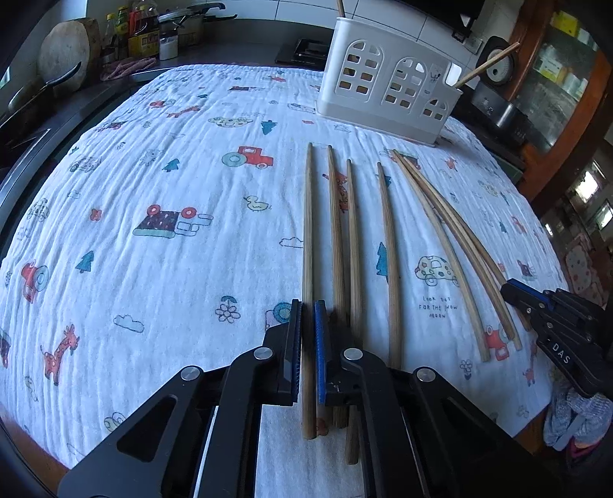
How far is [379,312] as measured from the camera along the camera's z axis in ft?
0.455

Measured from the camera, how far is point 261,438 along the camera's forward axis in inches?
3.37

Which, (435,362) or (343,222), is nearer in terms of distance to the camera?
(435,362)

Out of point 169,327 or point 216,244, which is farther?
point 216,244

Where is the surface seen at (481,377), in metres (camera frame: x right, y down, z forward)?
(0.127, 0.096, 0.120)

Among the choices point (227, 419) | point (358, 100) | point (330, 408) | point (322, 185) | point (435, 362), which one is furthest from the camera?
point (358, 100)

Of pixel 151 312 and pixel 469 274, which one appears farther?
pixel 469 274

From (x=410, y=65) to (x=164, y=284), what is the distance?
33.3 centimetres

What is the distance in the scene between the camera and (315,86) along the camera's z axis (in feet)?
1.181

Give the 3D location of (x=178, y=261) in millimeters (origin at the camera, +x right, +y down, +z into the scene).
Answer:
(-80, 8, 129)

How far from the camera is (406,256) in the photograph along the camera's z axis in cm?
16.8

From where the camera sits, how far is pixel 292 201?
0.576ft

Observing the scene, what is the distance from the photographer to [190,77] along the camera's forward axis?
1.061ft

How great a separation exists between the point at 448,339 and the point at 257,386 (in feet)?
0.438

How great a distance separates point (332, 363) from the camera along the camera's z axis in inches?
3.05

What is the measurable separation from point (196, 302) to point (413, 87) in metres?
0.329

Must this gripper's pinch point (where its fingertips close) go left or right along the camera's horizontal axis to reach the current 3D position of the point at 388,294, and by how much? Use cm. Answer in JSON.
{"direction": "right", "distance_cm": 5.2}

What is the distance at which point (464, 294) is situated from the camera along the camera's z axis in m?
0.156

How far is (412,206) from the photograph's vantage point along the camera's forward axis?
204 mm

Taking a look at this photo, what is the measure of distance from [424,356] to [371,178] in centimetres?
16.2

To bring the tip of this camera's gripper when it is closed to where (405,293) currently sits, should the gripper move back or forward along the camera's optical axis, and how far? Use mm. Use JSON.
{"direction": "forward", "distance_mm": 19}

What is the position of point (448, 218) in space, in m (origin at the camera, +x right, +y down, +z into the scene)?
(0.135, -0.028, 0.201)

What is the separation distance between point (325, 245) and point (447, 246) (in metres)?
0.110

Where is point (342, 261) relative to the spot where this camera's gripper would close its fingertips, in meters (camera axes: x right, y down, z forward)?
(0.022, -0.026, 0.023)

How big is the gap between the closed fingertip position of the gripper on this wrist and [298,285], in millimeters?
16

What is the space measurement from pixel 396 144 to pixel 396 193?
107mm

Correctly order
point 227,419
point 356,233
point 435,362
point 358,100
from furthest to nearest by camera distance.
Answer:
point 358,100 → point 356,233 → point 435,362 → point 227,419
